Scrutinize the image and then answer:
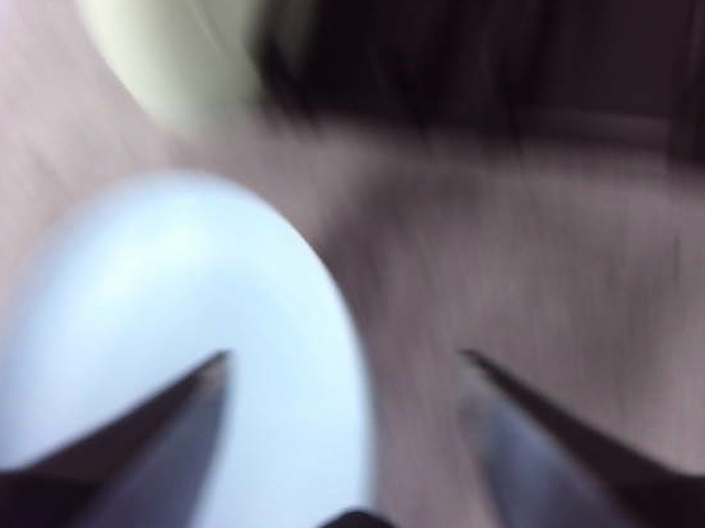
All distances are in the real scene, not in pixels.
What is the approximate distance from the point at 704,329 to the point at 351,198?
0.208m

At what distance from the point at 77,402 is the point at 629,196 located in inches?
11.44

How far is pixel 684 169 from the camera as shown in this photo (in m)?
0.272

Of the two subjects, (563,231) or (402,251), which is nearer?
(563,231)

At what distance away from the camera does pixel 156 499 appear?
89 millimetres

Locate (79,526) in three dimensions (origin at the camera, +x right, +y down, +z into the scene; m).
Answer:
(-0.032, 0.031, 0.068)

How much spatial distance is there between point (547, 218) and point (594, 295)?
0.155 ft

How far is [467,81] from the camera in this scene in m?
0.321

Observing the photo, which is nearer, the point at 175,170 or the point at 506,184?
the point at 506,184

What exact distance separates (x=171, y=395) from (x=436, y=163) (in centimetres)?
26.8

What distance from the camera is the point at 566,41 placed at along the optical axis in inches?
11.88

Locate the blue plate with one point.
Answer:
(174, 319)

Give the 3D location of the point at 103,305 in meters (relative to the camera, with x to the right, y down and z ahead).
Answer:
(-0.124, 0.021, 0.285)

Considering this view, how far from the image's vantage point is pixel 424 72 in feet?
1.089

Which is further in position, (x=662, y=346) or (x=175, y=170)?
(x=175, y=170)

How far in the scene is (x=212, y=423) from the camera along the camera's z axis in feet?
0.373

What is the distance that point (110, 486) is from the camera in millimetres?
76

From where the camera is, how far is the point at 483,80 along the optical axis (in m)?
0.315
